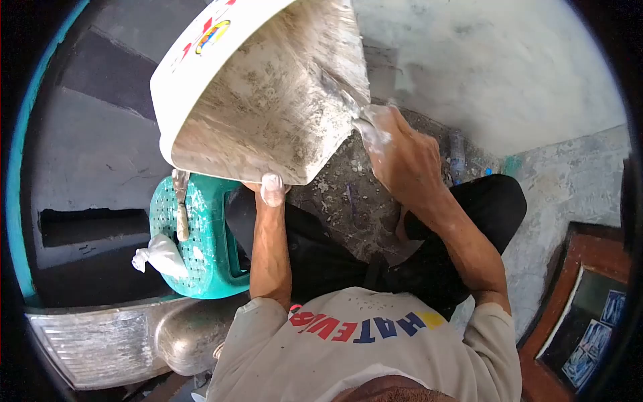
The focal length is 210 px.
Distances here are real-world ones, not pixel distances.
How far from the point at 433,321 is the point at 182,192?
0.548 meters

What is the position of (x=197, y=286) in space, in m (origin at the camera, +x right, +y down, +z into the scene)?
(-0.298, 0.191, 0.395)

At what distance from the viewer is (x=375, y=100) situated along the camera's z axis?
30.72 inches

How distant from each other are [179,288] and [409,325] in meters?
0.527

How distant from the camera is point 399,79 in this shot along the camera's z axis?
578mm

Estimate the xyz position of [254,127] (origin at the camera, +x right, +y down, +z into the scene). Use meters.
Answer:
(-0.113, -0.128, 0.311)

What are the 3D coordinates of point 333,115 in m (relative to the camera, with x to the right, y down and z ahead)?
(0.016, -0.140, 0.299)

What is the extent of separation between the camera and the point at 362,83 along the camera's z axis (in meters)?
0.226

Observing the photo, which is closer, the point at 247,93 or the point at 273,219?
the point at 247,93

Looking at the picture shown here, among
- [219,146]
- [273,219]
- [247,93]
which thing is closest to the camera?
[219,146]

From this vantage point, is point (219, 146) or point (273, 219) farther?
point (273, 219)

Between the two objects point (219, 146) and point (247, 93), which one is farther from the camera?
point (247, 93)

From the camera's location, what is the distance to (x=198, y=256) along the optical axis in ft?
1.278

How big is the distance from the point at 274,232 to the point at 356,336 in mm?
209

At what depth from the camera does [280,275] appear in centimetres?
36.0

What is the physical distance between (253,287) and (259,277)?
33 mm

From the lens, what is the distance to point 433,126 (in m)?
0.744

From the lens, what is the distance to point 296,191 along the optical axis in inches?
32.48

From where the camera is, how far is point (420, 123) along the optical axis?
29.76 inches

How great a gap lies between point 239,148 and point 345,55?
5.93 inches

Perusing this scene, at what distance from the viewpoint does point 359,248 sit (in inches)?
31.54

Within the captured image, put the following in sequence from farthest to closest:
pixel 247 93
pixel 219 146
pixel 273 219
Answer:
pixel 273 219 > pixel 247 93 > pixel 219 146

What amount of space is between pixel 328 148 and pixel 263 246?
0.192m
